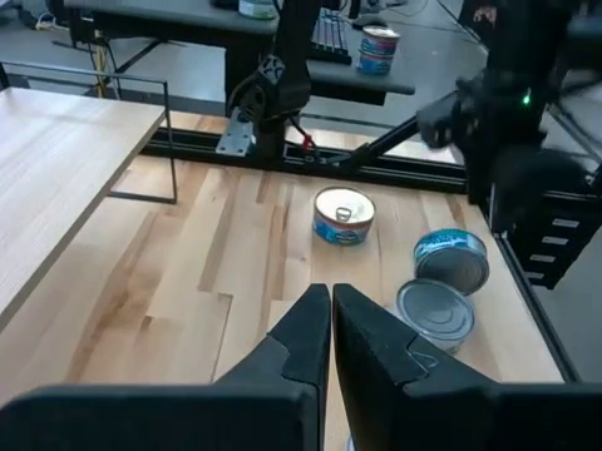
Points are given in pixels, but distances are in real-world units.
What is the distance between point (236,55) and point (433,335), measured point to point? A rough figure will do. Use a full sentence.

The direct distance between point (236,55) and point (433,335) works out to 0.77 meters.

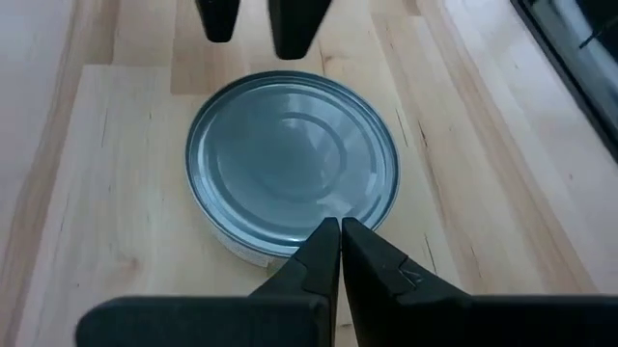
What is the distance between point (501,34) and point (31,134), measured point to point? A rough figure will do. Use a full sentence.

The direct distance between point (501,34) and point (31,134) works out to 0.31 meters.

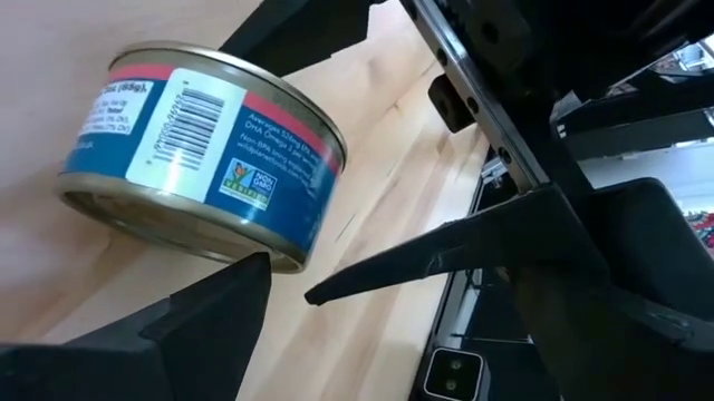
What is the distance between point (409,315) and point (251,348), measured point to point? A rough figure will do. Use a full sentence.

The direct distance between point (409,315) and point (251,348) works out to 0.24 meters.

